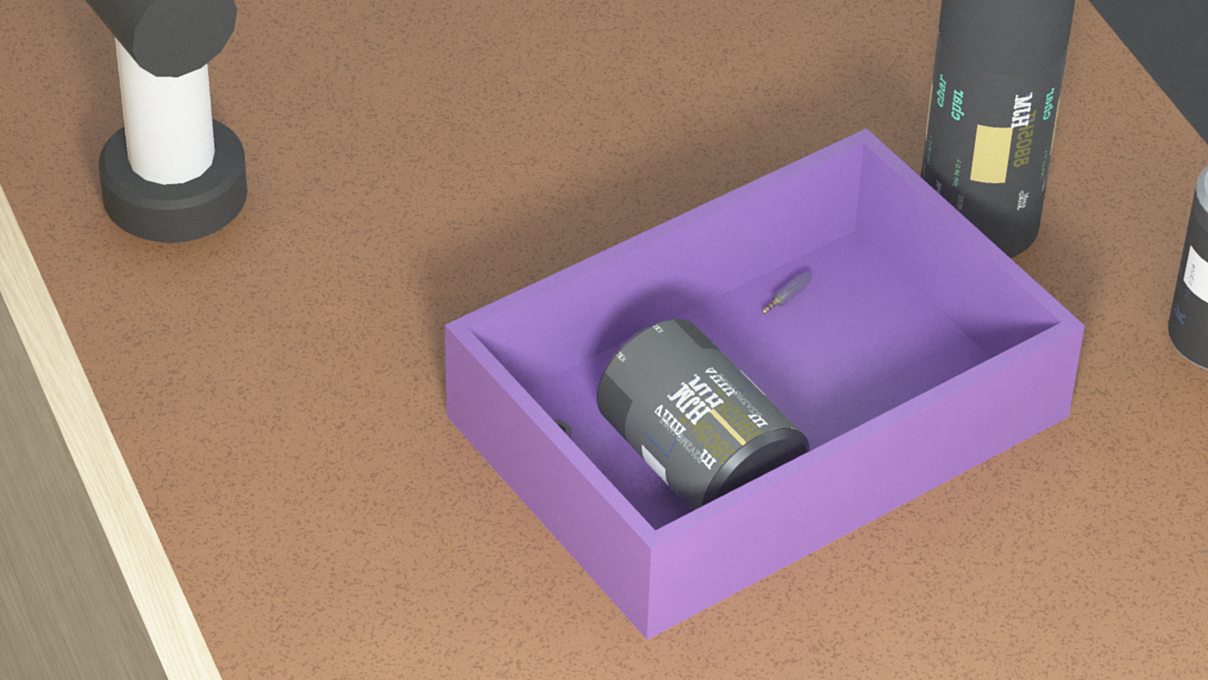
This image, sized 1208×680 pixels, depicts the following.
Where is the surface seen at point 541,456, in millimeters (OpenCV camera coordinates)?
(-34, 64, 1827)

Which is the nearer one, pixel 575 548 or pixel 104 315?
pixel 575 548

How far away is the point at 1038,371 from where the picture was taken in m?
1.878

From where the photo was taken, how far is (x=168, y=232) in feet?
6.580

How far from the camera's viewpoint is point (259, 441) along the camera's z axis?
6.246 feet

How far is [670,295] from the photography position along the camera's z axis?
1.961m

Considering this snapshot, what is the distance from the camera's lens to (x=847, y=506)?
184.5 cm

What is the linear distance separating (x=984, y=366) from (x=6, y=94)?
666mm

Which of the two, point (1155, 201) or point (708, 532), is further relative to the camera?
point (1155, 201)

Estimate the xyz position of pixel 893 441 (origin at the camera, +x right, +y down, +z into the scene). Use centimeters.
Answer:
(15.9, 5.6, 183.2)

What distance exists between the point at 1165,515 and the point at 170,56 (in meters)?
0.626

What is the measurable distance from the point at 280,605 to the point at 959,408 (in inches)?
15.40

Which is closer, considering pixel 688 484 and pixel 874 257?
pixel 688 484

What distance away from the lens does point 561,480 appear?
1817 mm

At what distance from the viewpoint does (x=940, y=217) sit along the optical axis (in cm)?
194.3

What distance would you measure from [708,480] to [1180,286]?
0.326m

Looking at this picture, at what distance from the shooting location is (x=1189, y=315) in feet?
6.360
